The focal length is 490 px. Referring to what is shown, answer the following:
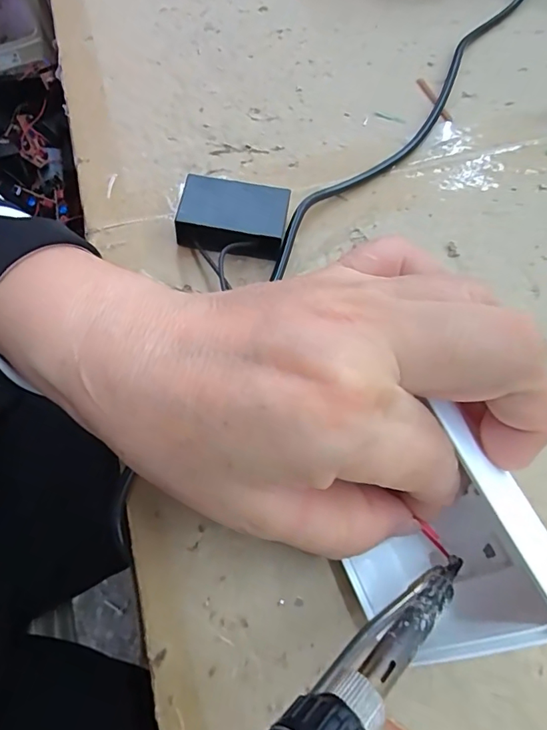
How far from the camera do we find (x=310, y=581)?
17.6 cm

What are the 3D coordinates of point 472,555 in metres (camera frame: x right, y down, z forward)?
(0.060, 0.058, 0.165)

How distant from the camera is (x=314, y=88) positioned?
0.268 m

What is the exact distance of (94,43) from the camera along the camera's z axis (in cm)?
26.8

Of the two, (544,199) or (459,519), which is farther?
(544,199)

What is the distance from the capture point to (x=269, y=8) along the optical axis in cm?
29.1

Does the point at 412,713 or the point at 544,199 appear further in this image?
the point at 544,199

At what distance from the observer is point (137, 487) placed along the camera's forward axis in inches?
7.08

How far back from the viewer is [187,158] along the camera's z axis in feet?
0.789

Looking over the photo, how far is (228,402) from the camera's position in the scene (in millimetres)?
115

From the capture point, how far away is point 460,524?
0.165m

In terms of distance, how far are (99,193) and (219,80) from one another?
0.330 ft

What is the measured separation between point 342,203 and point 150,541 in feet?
0.575

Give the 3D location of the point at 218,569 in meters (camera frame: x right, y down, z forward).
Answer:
(-0.020, 0.070, 0.174)

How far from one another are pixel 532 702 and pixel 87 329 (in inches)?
7.01

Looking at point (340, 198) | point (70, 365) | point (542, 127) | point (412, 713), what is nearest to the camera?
point (70, 365)

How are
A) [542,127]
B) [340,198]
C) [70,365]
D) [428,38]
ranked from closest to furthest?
[70,365], [340,198], [542,127], [428,38]

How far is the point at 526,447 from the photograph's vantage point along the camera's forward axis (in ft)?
0.460

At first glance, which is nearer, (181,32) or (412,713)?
(412,713)

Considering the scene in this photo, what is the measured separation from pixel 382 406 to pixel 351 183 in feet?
0.528

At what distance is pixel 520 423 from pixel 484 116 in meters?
0.212

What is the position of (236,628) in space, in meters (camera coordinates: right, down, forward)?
(-0.013, 0.086, 0.168)

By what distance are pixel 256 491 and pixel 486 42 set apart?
12.32 inches
